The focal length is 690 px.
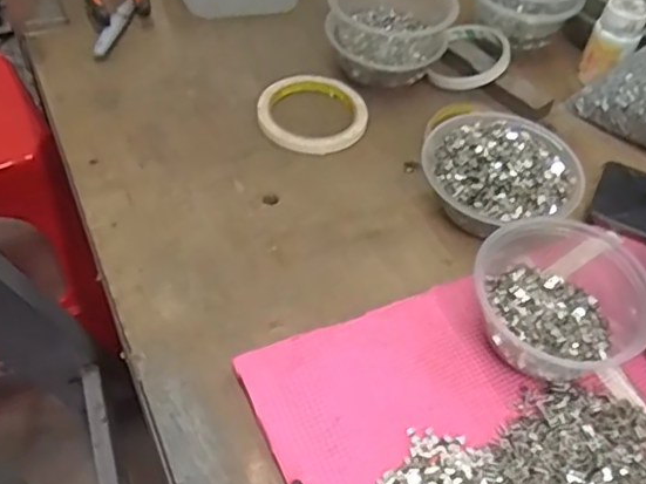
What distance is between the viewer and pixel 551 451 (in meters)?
0.414

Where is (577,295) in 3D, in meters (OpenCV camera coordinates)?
(0.178, 0.038, 0.477)

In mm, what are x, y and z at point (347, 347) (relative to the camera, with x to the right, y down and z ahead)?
(17, 71, 461)

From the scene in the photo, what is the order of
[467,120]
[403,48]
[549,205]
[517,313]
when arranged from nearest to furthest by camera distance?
[517,313] < [549,205] < [467,120] < [403,48]

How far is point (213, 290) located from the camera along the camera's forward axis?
0.502 m

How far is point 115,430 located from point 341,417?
78.8 centimetres

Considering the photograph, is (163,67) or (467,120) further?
(163,67)

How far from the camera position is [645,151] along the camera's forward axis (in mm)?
624

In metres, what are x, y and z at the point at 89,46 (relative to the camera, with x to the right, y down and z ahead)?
(-0.219, -0.184, 0.658)

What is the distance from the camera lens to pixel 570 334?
0.452 meters

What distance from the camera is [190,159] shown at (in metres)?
0.579

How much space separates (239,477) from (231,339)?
0.098 metres

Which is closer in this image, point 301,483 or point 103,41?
point 301,483

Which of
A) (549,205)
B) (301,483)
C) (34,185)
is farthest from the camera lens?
(34,185)

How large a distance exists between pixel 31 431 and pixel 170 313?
80.1cm

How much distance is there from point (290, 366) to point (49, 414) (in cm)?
85.4

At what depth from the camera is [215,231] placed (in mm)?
535

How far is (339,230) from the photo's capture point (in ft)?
1.791

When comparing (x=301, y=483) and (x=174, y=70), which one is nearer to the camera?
(x=301, y=483)

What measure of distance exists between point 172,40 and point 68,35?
99 millimetres

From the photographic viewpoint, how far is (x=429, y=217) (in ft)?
1.840

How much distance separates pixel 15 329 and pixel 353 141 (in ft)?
1.830

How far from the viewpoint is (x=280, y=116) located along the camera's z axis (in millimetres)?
627
